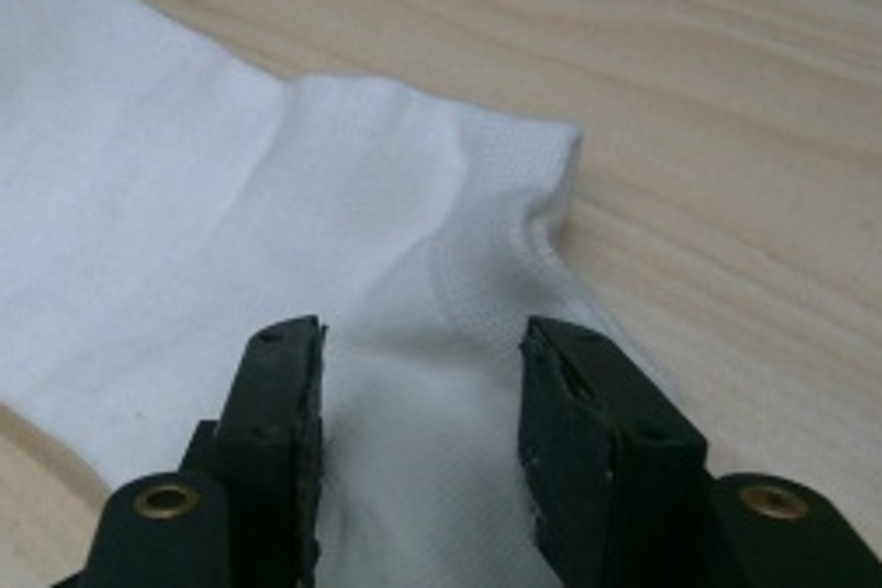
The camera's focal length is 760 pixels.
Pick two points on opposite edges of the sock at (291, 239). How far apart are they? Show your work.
Real size ~ 7.8 cm
Edges: (92, 465), (419, 95)
Size in pixels = sqrt((419 - 92)**2 + (465 - 95)**2) = 494 px
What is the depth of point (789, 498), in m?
0.066
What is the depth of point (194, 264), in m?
0.127
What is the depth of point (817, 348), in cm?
11.7
